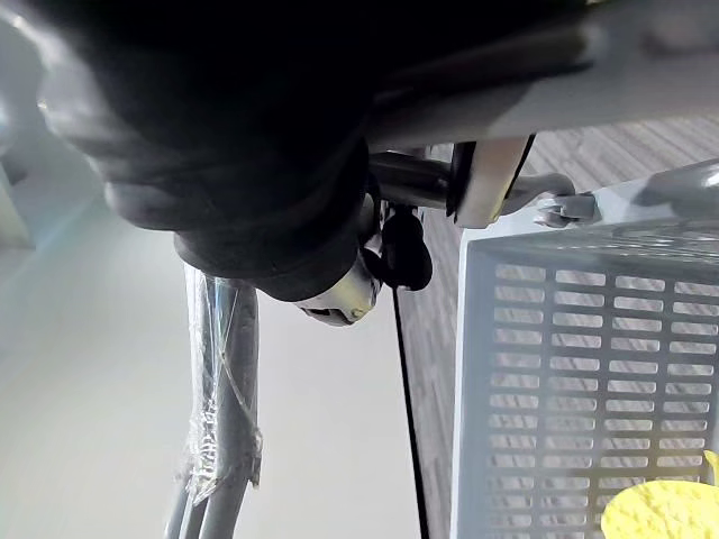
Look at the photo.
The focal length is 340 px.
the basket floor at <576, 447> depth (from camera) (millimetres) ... 247
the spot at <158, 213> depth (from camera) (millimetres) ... 62
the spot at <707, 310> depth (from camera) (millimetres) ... 236
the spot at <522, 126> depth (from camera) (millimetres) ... 66
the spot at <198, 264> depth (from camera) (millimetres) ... 77
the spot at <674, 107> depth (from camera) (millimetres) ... 57
